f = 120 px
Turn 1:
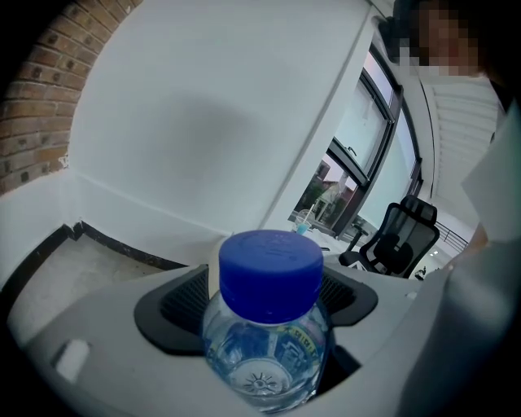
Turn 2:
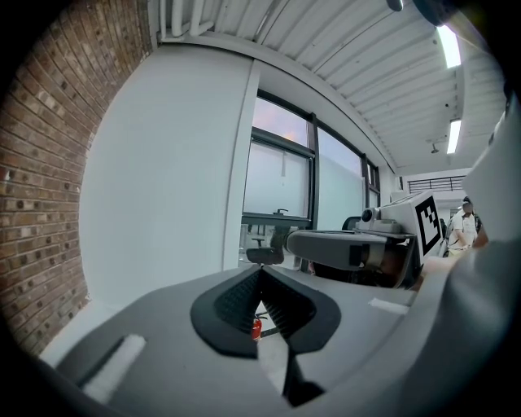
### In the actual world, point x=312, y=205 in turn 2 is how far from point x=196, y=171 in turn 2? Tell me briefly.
About 120.9 centimetres.

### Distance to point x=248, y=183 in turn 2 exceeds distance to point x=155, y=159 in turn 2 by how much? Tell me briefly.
Depth difference is 54.4 centimetres.

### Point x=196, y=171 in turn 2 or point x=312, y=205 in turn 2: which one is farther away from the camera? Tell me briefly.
Farther: point x=312, y=205 in turn 2

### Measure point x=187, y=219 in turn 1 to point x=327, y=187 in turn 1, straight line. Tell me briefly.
Straight line: 104.3 centimetres.

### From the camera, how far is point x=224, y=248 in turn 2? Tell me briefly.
I'd estimate 70.6 centimetres.

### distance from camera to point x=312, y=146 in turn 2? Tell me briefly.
Somewhere near 142.4 centimetres.

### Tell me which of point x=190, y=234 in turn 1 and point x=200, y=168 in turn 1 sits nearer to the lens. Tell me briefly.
Point x=200, y=168 in turn 1 is closer to the camera.

